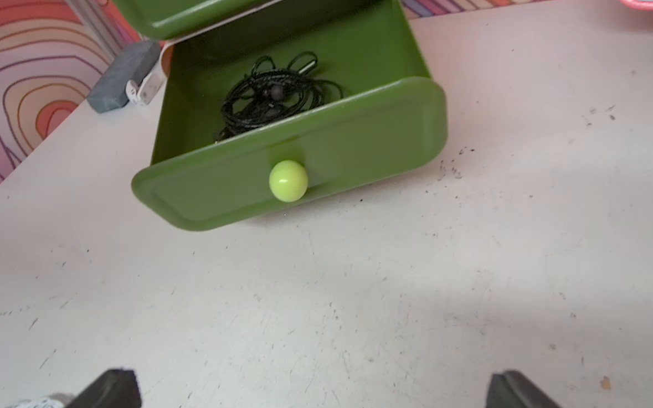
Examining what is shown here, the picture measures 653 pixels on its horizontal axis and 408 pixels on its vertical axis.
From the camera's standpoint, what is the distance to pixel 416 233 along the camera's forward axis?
29.5cm

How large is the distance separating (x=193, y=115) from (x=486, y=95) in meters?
0.277

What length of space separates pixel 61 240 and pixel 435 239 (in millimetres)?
435

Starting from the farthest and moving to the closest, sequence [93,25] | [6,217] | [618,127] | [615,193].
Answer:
1. [93,25]
2. [6,217]
3. [618,127]
4. [615,193]

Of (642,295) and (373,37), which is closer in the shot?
(642,295)

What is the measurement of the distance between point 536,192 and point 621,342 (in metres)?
0.105

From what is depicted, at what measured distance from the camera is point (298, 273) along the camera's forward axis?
0.309 metres

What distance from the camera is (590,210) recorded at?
0.261 metres

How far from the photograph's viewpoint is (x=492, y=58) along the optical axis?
0.385m

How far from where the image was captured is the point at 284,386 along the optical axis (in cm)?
25.9

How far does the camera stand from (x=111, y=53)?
2.548 ft

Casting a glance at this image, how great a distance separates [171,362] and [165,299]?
0.191 ft

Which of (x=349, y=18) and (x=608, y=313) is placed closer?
(x=608, y=313)

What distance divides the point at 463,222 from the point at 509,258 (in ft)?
0.134

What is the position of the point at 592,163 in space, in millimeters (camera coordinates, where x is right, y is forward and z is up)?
(199, 281, 29)

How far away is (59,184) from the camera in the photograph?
533 mm

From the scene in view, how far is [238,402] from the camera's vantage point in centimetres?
26.2

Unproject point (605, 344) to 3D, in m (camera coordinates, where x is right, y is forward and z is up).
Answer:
(0.155, 0.215, -0.072)

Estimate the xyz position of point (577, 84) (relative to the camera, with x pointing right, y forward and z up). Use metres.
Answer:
(0.222, 0.330, 0.100)

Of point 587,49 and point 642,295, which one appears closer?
point 642,295

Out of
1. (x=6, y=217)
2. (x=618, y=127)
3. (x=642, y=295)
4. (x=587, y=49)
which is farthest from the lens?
(x=6, y=217)

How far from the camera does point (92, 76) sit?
0.758 meters

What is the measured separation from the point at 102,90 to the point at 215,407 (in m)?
0.568
